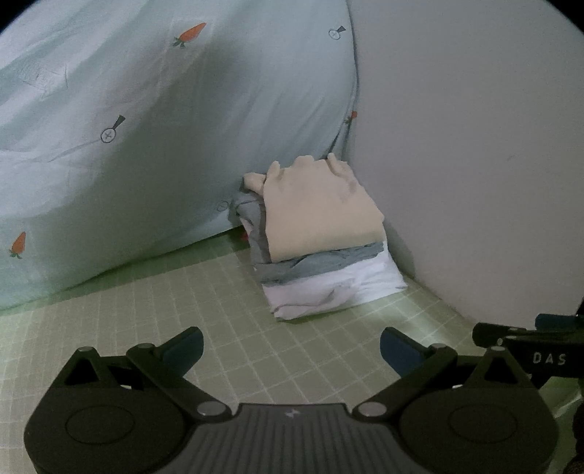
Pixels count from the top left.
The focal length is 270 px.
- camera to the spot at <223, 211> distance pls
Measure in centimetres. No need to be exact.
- 58 cm
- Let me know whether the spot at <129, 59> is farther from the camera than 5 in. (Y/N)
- Y
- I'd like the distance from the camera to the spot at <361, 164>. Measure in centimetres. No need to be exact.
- 60 cm
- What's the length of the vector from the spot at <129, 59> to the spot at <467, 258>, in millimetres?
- 682 mm
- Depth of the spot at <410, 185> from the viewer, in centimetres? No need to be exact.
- 49 cm
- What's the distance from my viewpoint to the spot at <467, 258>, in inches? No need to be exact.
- 16 in
